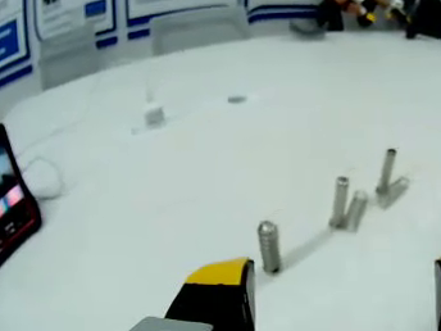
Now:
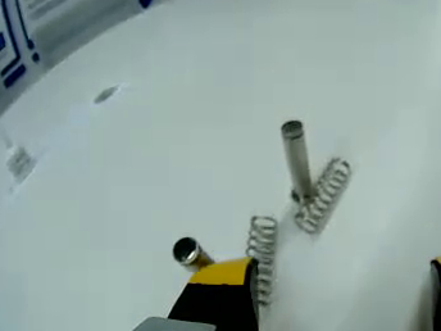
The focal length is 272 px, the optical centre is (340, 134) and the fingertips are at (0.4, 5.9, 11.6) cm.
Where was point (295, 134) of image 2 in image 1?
[391, 156]
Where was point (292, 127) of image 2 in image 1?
[392, 152]
